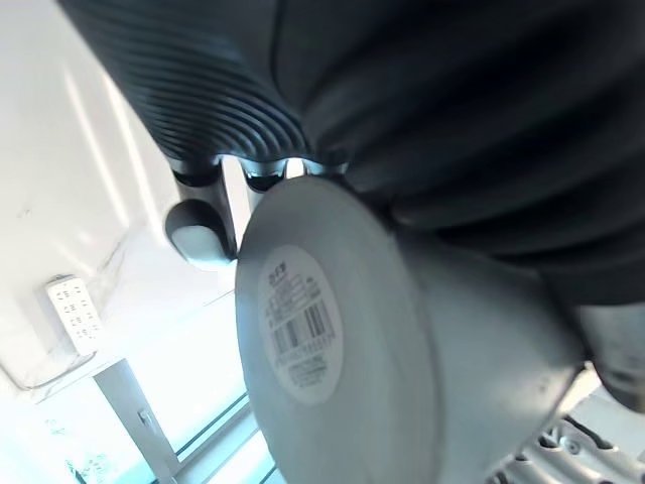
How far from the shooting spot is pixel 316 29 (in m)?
0.050

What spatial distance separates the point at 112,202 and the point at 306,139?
2.527 feet

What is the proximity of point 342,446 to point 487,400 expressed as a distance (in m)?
0.041

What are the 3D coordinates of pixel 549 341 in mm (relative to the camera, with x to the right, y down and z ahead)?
(48, 20, 66)

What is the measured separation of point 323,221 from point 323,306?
0.023m

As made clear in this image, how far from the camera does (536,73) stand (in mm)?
46

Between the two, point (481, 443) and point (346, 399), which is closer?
point (481, 443)

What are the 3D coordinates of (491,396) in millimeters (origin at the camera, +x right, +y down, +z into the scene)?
(33, 29, 61)

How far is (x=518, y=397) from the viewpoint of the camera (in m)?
0.063

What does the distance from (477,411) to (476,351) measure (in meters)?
0.012

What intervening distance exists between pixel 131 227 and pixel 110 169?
133 millimetres

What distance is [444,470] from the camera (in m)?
0.058

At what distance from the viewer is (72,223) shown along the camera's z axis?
25.59 inches

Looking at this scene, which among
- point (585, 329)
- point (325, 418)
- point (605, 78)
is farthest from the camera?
point (325, 418)

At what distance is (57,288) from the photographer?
2.143 ft

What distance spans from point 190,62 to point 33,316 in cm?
86.2

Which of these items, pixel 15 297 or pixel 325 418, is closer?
pixel 325 418

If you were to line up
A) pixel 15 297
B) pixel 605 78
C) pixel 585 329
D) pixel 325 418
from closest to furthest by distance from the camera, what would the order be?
pixel 605 78 < pixel 585 329 < pixel 325 418 < pixel 15 297

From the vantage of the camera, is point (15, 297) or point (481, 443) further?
point (15, 297)

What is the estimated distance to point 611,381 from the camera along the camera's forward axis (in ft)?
0.222

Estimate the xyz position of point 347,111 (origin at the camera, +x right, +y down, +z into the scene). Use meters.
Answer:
(0.004, -0.027, 0.060)

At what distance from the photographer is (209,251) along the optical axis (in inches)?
4.42

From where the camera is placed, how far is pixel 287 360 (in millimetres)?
96
